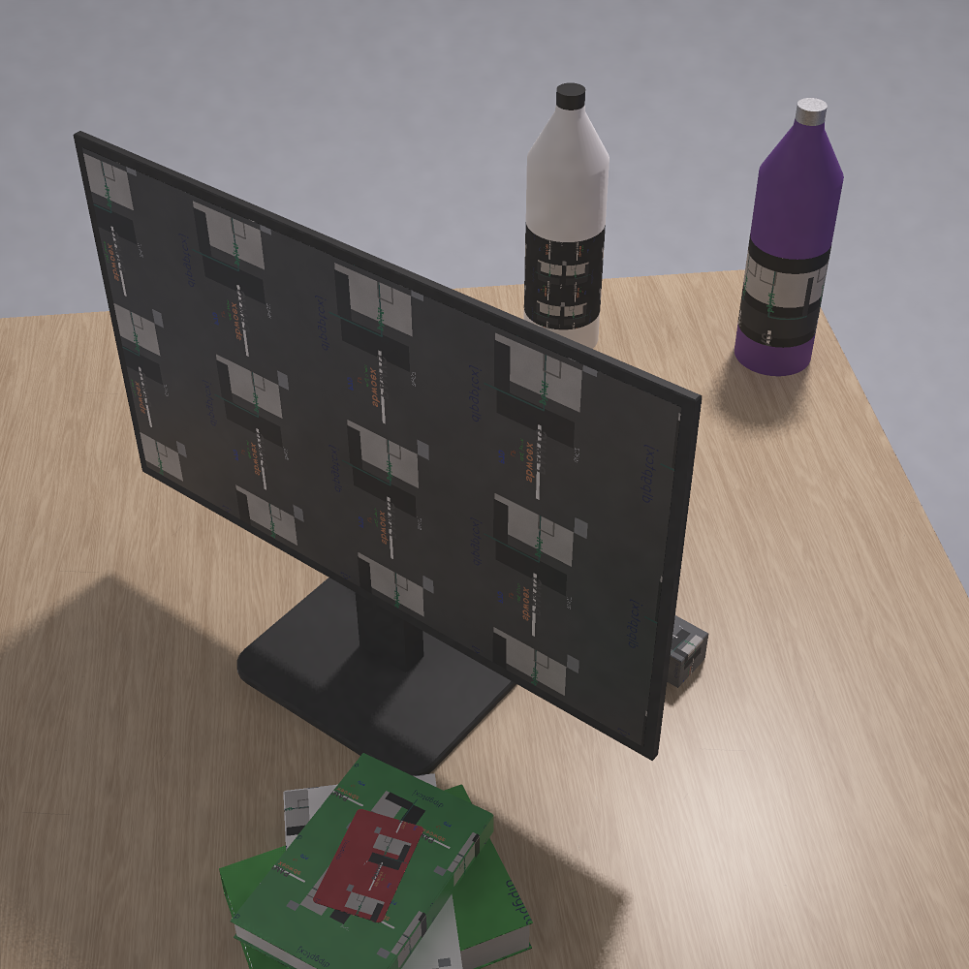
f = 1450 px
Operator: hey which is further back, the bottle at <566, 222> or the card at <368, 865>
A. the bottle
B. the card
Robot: A
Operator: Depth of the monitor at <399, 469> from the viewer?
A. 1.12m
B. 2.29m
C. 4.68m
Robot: A
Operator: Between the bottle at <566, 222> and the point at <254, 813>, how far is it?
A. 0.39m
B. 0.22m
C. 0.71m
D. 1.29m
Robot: C
